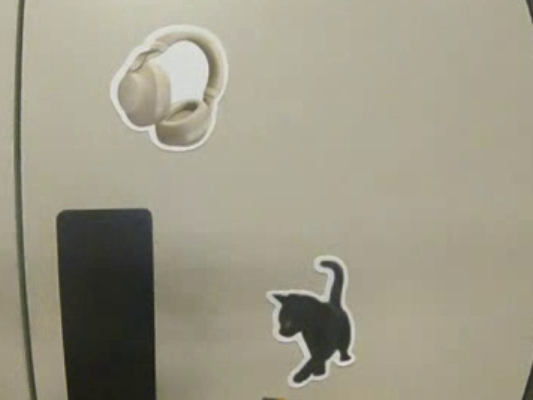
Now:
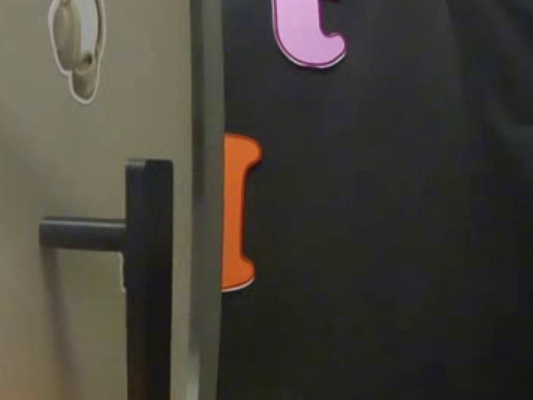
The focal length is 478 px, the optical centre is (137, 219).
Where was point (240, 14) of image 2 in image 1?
hidden
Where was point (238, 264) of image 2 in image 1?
hidden
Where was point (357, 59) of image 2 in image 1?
hidden
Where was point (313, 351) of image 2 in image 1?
hidden
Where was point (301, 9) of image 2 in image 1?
hidden
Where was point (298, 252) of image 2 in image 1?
hidden
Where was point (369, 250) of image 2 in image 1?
hidden
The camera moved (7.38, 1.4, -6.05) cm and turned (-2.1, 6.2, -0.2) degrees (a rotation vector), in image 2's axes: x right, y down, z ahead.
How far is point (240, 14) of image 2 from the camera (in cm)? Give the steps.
In image 1: hidden, so can't triangulate
Depth ~ 73.3 cm
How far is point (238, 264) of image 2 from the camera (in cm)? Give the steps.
In image 1: hidden, so can't triangulate
Depth ~ 76.5 cm
